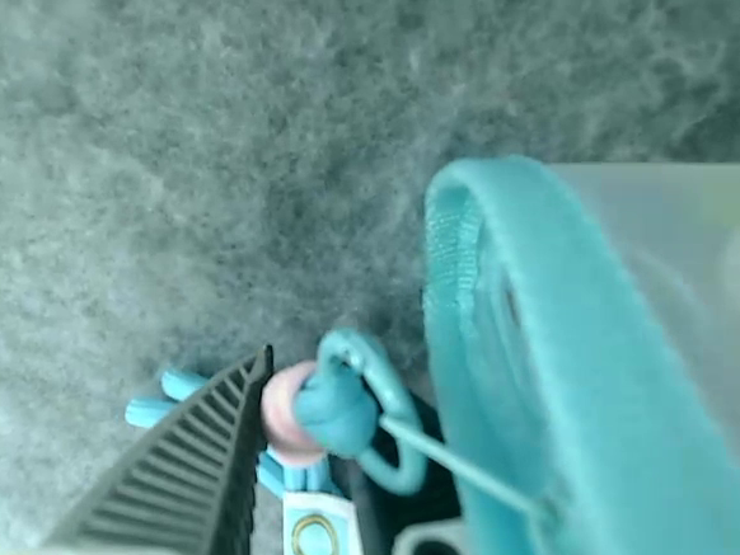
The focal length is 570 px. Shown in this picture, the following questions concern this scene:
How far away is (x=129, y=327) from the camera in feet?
0.417

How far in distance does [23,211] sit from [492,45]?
101mm

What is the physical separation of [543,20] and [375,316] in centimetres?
6.6

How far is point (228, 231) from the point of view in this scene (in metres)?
0.121

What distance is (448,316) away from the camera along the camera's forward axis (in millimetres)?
126

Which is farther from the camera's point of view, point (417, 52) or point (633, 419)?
point (417, 52)

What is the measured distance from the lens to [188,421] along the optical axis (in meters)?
0.116

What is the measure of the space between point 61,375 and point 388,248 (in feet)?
0.265

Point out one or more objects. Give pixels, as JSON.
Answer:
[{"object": "teal pouch", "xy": [548, 362]}]

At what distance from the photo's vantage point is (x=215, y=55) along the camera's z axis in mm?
111

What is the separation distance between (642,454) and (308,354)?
2.98 inches

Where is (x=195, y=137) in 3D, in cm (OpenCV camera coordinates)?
(-3.5, -2.8, 11.5)

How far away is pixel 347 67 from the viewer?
111 mm

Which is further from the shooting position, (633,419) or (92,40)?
(92,40)

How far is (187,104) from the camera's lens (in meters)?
0.113

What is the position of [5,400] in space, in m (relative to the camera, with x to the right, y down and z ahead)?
(-0.086, 0.029, 0.133)

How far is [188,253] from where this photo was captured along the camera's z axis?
122 millimetres
